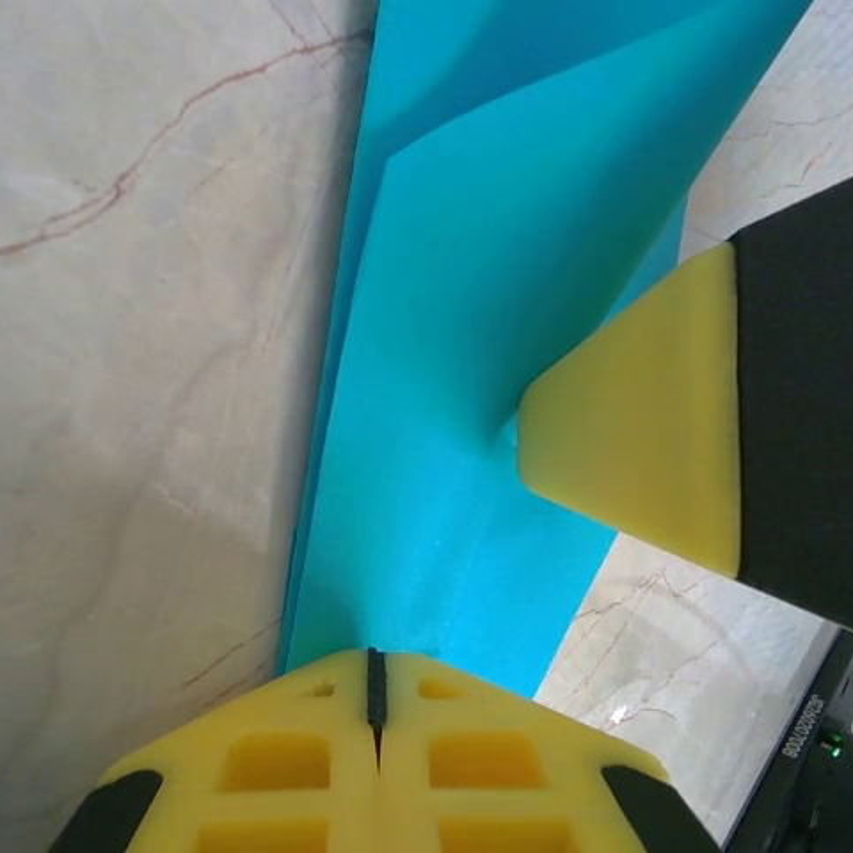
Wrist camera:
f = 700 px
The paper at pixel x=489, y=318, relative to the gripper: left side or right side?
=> Should be right.
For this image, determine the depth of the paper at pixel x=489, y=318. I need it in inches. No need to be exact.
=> It's 4 inches away.
